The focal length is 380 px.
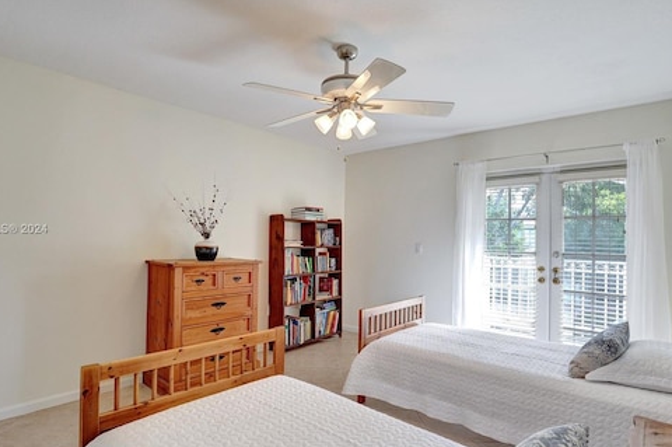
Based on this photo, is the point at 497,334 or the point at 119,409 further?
the point at 497,334

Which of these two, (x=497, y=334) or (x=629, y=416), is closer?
(x=629, y=416)

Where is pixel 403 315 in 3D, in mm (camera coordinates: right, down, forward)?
(614, 853, 3509)

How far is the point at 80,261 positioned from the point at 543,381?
324 centimetres

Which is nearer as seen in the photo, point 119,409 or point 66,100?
point 119,409

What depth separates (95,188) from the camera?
2893 mm

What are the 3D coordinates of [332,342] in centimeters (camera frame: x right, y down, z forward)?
(-6, 143, 451)

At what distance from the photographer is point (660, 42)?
7.62ft

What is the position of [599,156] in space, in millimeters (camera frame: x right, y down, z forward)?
(2306, -588, 3468)

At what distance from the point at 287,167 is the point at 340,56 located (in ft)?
7.43

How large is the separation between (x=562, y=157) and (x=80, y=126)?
13.6 ft

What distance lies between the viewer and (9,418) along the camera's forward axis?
242 centimetres

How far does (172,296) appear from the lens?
285 cm

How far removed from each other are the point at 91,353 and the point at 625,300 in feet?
14.4

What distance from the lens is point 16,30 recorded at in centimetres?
212

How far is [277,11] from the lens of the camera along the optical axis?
1.93 meters

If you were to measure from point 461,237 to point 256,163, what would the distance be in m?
2.32

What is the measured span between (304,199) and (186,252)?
1.67 meters

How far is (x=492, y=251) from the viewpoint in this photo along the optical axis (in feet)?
13.3

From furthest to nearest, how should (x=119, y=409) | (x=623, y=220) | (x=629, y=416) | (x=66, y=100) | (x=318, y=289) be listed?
(x=318, y=289) > (x=623, y=220) > (x=66, y=100) > (x=629, y=416) > (x=119, y=409)

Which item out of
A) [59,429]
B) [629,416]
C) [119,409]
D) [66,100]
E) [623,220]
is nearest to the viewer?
[119,409]

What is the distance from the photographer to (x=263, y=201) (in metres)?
4.20

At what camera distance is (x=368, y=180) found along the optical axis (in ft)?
16.5
